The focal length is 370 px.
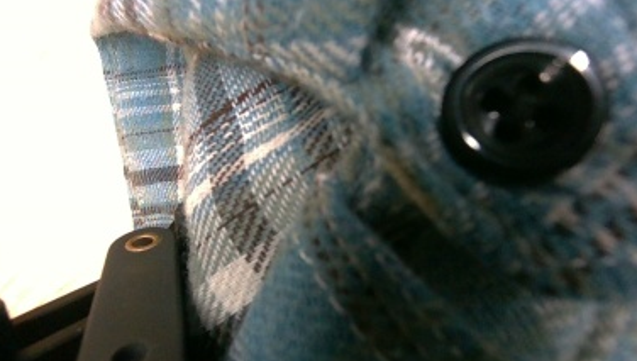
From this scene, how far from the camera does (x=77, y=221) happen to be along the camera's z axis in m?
0.134

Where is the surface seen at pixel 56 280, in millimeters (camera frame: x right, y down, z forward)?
(-92, 35, 131)

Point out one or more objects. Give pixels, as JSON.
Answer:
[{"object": "black button", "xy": [520, 109]}]

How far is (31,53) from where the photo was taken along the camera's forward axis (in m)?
0.141

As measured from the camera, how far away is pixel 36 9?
5.63 inches

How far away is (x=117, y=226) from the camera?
5.21 inches

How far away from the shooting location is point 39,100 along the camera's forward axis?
0.139 m

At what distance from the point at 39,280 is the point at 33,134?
0.174 ft

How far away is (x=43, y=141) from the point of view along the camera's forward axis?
0.450 feet

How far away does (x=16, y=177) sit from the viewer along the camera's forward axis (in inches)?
5.33

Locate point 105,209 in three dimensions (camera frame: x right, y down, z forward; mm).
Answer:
(-77, 10, 135)

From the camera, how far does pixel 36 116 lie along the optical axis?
0.138 meters
